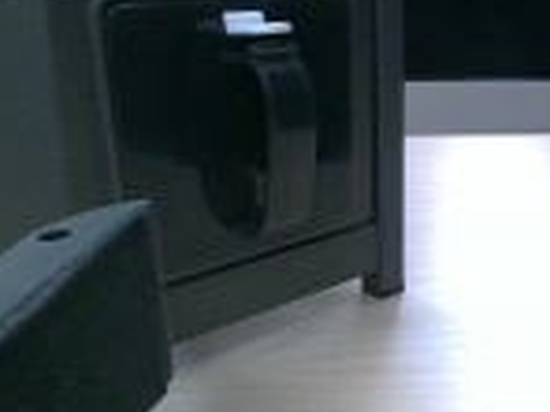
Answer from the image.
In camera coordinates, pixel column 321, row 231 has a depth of 185 millimeters.
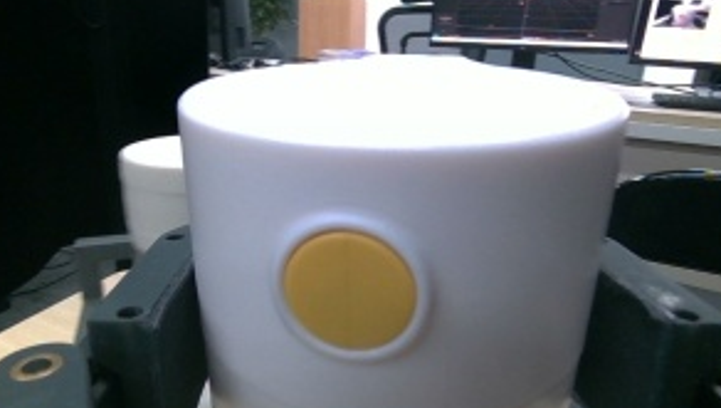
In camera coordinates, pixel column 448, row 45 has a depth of 1886 millimeters.
